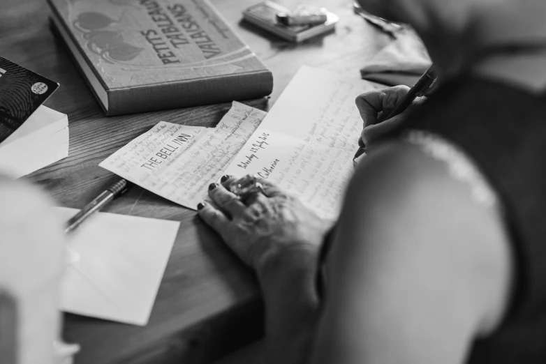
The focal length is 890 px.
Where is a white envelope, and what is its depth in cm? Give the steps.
Position in the image: (116, 266)
Opposite edges: (80, 313), (150, 218)
Span in the image = √((150 - 80)² + (313 - 218)²) = 118 px
Real span ≈ 10.7 cm
Distance from the camera = focal length · real span / span in the image = 890 · 10.7 / 118 = 80.7 cm
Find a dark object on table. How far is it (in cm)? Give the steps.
Position in the image: (303, 16)
Opposite edges: (276, 19), (326, 14)
Span in the image = √((326 - 276)² + (19 - 14)²) = 50 px
Real span ≈ 6.9 cm
Distance from the camera = focal length · real span / span in the image = 890 · 6.9 / 50 = 122.8 cm
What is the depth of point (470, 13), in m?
0.674
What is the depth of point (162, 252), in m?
0.829
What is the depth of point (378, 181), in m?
0.636
